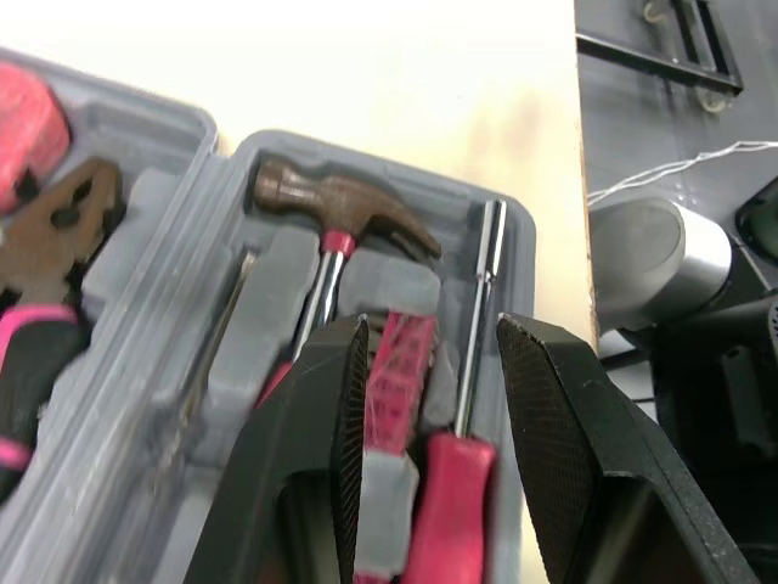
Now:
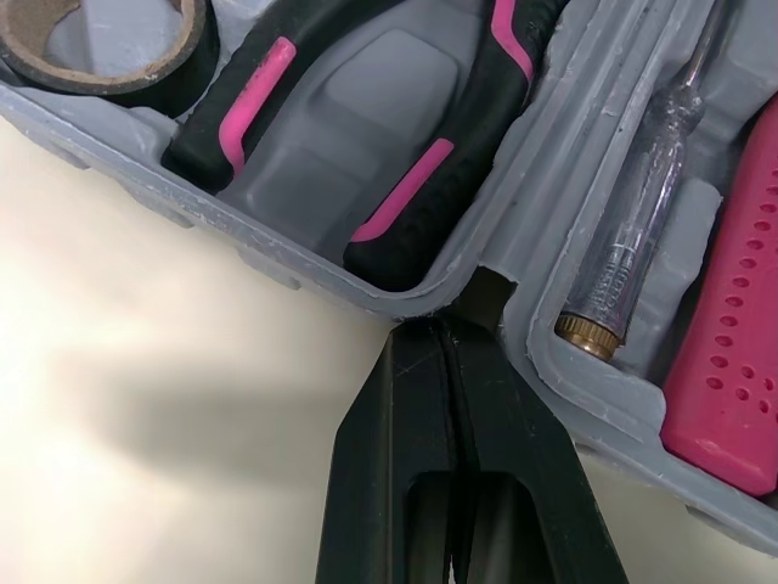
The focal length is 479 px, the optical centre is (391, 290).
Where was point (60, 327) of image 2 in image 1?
out of view
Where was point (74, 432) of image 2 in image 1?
out of view
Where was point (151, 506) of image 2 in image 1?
out of view
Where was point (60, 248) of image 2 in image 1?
out of view
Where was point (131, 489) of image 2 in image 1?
out of view
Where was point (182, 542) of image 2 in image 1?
out of view
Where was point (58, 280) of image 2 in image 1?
out of view
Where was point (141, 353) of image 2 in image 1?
out of view
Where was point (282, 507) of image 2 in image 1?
out of view
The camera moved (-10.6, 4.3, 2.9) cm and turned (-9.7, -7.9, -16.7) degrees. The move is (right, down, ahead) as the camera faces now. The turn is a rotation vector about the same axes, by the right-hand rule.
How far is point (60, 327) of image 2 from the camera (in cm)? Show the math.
Match in image 1: out of view, so can't triangulate
Estimated depth ≈ 9.3 cm
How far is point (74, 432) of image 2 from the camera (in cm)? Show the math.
Match in image 1: out of view, so can't triangulate
Estimated depth ≈ 8.9 cm
